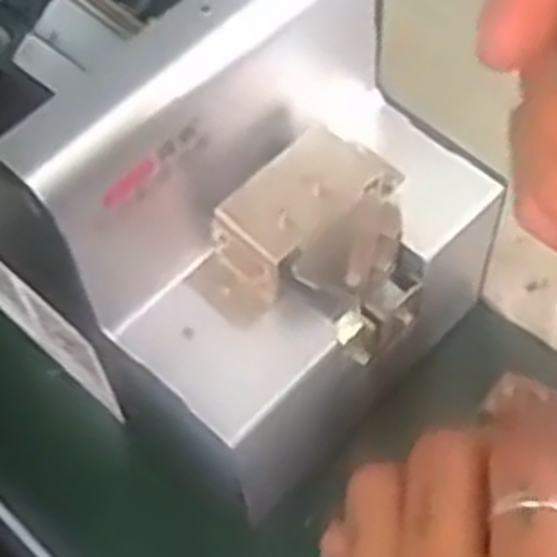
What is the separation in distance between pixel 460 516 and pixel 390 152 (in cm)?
13.4

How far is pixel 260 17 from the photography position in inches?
11.53

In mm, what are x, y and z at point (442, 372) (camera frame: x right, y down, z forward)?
(65, 37, 422)

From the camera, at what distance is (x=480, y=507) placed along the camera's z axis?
0.854ft

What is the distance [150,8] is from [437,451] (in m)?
0.196

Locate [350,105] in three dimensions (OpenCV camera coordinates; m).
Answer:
(0.024, -0.056, 0.348)

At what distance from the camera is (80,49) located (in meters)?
0.322

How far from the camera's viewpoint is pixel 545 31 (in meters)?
0.190

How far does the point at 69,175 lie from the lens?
0.881 ft

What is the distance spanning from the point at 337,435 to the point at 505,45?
195 millimetres

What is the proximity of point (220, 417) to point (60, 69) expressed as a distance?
0.111 m

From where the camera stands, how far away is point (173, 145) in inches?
11.35

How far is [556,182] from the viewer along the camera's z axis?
0.705ft

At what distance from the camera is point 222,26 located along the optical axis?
0.288 metres

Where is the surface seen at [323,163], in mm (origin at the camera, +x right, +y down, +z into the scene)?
(13, -34, 313)

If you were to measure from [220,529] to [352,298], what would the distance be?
0.105 metres

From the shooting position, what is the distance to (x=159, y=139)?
0.935 feet

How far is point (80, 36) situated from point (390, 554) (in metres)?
0.176
